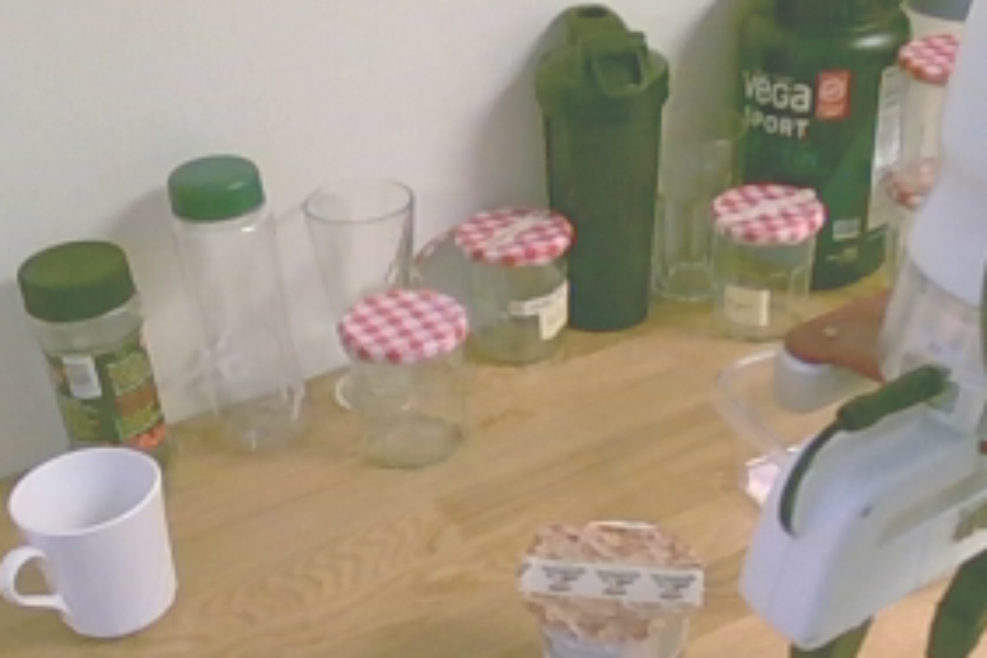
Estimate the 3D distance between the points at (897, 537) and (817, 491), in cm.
4.6
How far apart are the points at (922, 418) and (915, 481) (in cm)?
2.4
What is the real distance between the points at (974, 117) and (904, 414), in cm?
10.1
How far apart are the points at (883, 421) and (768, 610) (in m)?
0.079
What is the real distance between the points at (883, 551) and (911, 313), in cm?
8.4
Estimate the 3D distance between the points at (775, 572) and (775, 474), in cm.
3.5
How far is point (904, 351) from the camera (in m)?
0.477
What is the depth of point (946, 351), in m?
0.461
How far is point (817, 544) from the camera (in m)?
0.467
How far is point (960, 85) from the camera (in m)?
0.427
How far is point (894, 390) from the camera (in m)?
0.463
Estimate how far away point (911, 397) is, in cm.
46.5
